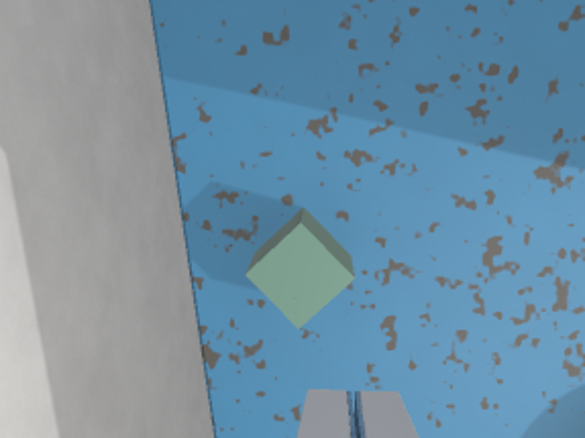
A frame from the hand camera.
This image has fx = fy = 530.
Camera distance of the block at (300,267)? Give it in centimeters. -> about 23.0 cm
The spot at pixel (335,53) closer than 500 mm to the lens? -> yes
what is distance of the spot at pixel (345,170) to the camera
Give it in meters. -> about 0.253 m
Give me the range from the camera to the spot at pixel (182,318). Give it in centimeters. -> about 77.3 cm
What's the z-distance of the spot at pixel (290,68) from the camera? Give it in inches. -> about 9.6 in
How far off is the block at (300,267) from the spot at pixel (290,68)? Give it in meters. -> about 0.093 m
